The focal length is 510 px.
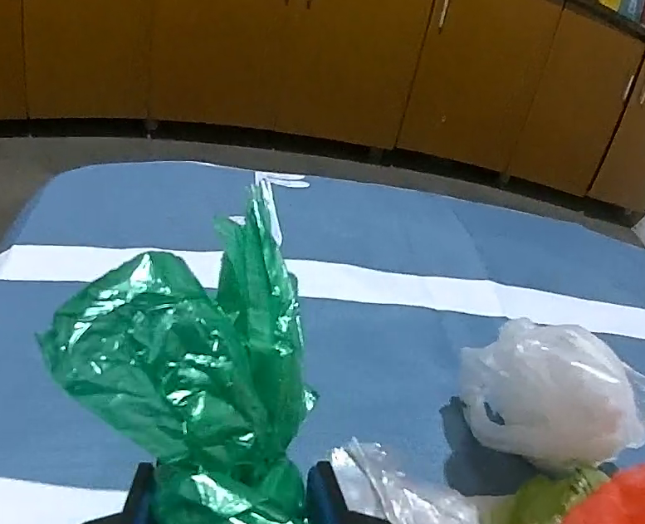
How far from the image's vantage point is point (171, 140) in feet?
4.822

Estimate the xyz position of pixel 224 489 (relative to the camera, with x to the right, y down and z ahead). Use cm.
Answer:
(-1.8, 4.2, 8.7)

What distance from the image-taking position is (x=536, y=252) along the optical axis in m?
0.336

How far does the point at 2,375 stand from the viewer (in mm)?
163

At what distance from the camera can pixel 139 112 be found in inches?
54.64

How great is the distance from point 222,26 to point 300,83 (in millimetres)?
276

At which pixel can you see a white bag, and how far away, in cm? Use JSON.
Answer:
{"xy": [546, 394], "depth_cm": 14.5}

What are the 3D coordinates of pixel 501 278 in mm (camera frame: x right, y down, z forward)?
(109, 7, 297)

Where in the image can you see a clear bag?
(396, 492)

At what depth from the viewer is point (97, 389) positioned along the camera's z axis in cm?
8.9

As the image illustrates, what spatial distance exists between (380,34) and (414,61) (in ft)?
0.429

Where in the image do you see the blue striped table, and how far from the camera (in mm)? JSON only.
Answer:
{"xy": [405, 245], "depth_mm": 298}

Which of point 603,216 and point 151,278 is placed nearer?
point 151,278

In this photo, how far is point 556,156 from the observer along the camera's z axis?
5.393 ft

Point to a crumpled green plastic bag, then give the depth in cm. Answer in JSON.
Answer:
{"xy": [205, 394], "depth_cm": 9.3}

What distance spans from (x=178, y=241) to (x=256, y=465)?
17.8 cm

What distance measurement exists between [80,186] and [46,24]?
4.053 ft

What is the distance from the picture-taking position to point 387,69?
141.5 cm

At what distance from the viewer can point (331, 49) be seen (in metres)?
1.362

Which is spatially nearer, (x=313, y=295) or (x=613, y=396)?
(x=613, y=396)

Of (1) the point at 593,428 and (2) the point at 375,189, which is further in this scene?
(2) the point at 375,189
